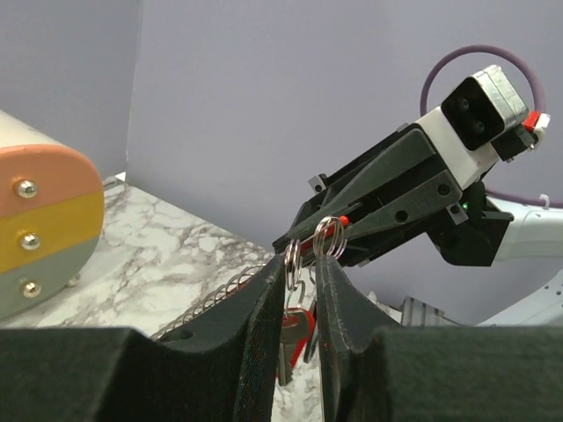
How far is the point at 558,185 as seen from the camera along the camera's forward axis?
64.2 cm

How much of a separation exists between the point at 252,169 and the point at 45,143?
43.3cm

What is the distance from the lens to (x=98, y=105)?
81.1 centimetres

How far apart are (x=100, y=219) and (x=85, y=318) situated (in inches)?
5.79

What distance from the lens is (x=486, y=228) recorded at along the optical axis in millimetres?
336

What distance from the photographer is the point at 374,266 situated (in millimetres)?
838

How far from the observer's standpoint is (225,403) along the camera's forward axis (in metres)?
0.059

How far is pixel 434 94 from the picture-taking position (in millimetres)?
663

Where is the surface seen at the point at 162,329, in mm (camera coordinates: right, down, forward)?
(-182, 182, 603)

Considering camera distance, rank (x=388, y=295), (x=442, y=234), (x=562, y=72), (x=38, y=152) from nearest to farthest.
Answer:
(x=442, y=234), (x=38, y=152), (x=562, y=72), (x=388, y=295)

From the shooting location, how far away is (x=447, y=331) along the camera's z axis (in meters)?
0.032

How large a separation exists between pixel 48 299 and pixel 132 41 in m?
0.532

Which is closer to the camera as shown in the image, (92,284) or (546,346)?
(546,346)

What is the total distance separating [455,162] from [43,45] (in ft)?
2.221

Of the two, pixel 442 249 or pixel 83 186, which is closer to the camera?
pixel 442 249

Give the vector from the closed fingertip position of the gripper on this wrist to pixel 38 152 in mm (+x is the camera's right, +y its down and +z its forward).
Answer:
(-287, -88, 318)

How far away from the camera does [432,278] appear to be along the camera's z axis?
2.636ft

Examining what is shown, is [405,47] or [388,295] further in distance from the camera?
[388,295]

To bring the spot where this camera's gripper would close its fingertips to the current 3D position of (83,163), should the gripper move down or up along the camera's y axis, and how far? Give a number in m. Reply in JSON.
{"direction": "up", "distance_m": 0.082}

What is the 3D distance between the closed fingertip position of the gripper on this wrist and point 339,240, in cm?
8.7

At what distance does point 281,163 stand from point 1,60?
0.481m

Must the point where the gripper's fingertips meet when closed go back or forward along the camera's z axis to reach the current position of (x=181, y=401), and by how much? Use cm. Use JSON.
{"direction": "back", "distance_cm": 10.2}

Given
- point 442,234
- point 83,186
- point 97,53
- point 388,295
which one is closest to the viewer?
point 442,234

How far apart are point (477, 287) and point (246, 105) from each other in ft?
2.040

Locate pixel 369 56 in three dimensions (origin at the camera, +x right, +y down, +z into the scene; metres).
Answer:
(0.160, -0.281, 0.681)

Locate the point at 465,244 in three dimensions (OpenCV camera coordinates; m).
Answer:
(0.170, 0.031, 0.335)

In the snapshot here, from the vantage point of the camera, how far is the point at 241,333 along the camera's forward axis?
0.075 m
